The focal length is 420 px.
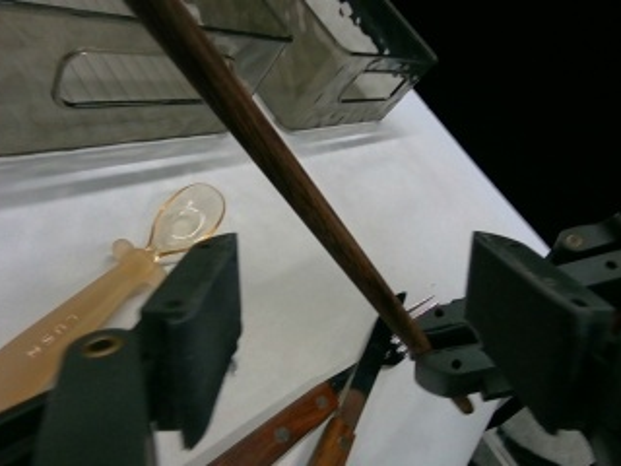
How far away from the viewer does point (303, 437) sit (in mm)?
183

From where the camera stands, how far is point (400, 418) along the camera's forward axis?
0.744 feet

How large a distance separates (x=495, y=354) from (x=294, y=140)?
0.251m

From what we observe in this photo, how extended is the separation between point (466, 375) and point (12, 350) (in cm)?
14.4

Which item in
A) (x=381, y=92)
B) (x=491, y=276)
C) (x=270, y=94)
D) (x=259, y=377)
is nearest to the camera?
(x=491, y=276)

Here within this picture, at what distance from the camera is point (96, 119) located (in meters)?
0.194

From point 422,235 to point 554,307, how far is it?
0.282 metres

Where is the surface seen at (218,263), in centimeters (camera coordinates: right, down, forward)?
(-1.8, 0.6, 8.1)

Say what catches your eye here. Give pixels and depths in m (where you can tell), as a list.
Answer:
- amber spoon (103, 292): 0.167 m
- slanting brown stick (288, 175)

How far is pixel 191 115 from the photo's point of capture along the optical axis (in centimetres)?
23.4

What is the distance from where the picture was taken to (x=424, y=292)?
30.4 cm

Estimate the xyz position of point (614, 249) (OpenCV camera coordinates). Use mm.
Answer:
(105, 6, 141)

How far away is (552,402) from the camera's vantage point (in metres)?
0.070

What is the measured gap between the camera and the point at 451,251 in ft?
1.173

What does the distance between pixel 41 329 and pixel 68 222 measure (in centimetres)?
5.5

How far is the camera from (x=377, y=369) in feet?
0.748

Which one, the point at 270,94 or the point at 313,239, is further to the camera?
the point at 270,94

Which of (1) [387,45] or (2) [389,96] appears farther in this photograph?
(1) [387,45]
